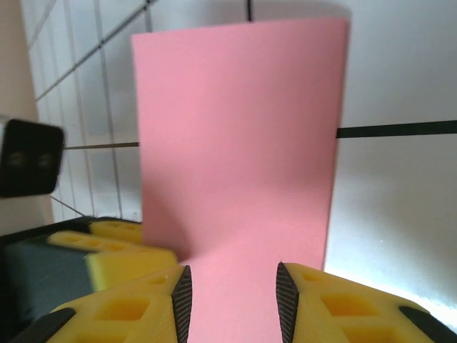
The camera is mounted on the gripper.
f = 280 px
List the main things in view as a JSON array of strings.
["pink rectangular sheet", "white surface with dark lines", "yellow gripper fingers with black ridged tips", "blurry black and yellow parts at the left"]
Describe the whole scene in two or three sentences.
A flat pink rectangle, like a sheet of paper or card, lies on a white surface crossed by dark lines. Two yellow gripper fingers with black ridged tips reach in from the bottom edge. At the left are blurry black and yellow parts, seen close to the camera.
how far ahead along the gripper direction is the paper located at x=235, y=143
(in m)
0.054m
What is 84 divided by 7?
84 divided by 7 is 12.
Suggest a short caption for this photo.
Gripper above a pink sheet on white tiles
